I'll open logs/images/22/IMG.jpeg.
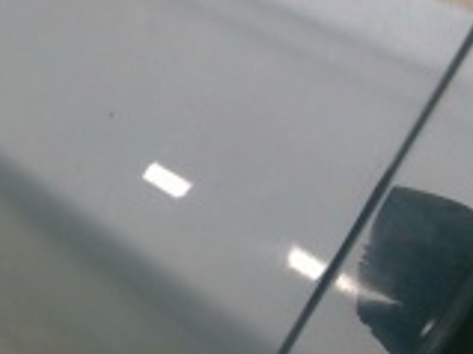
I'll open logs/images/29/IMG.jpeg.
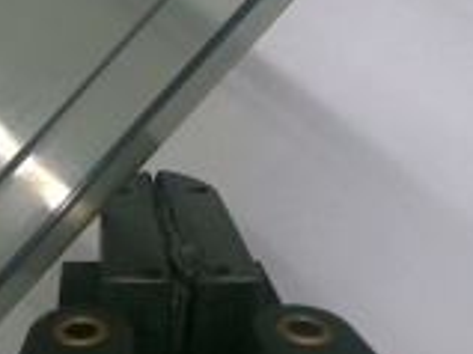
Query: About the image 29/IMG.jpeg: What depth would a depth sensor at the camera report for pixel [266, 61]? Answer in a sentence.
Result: Along the camera's viewing axis, pixel [266, 61] is 5.8 in out.
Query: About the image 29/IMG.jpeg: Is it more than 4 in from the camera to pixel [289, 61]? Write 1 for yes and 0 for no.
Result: 1
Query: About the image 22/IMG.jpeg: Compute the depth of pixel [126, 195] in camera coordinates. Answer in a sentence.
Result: From where the picture was taken, pixel [126, 195] is about 6.5 in away.
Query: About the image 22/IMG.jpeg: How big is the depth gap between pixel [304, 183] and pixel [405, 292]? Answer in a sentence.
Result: Along the optical axis, pixel [304, 183] is offset behind pixel [405, 292] by 3.0 in.
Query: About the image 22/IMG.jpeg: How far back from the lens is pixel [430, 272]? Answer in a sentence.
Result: The distance between the lens and pixel [430, 272] is 3.5 in.
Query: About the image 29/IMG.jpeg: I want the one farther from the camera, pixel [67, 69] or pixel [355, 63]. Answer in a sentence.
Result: Between pixel [67, 69] and pixel [355, 63], the one lying at greater depth is pixel [355, 63].
